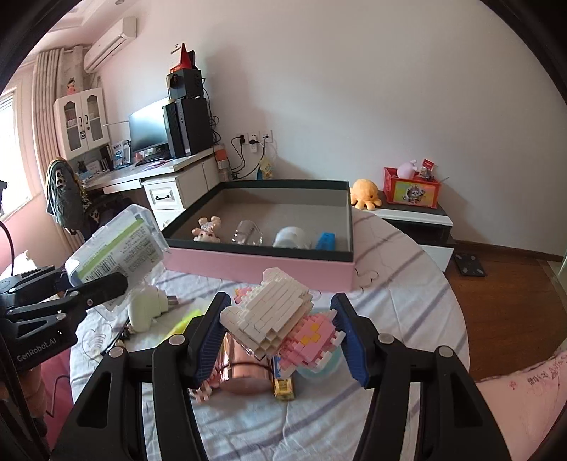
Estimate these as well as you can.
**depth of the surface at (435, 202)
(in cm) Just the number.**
102.0

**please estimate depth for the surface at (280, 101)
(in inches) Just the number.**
45.4

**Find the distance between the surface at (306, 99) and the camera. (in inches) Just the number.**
43.7

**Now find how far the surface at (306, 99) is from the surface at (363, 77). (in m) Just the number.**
0.384

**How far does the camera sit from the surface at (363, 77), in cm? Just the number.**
93.9

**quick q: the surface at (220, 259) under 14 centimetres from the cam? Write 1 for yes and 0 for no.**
0

